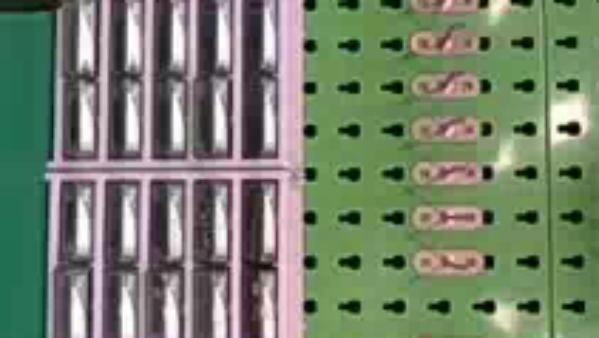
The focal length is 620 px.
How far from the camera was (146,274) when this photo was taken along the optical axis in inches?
21.81

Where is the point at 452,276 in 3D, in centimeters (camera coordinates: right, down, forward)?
(17.2, 12.1, 67.5)

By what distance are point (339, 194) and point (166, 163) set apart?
216 millimetres

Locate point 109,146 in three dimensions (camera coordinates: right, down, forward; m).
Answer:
(-0.173, -0.021, 0.572)

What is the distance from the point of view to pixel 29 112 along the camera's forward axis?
551mm

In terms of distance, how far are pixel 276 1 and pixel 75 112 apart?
211 mm

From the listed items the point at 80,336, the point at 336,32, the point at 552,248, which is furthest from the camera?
the point at 336,32

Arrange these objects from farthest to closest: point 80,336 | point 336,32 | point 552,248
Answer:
1. point 336,32
2. point 552,248
3. point 80,336

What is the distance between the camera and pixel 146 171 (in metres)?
0.562

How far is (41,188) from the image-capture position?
56.5 centimetres

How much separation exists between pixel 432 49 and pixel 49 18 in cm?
40.2

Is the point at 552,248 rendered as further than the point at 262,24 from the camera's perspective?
Yes

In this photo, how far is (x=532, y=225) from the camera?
66.9 centimetres

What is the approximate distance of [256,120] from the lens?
561 millimetres

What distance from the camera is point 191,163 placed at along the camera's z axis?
55.9 centimetres

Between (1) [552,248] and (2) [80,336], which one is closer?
(2) [80,336]

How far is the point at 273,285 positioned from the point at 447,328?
23.8 centimetres

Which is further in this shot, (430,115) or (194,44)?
(430,115)

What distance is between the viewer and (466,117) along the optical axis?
27.15 inches

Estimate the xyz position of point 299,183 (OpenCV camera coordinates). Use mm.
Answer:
(1, 15, 661)

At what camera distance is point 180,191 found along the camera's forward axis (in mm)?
557

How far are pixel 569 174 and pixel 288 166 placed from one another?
0.349 metres

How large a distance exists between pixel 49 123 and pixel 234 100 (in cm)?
17.5
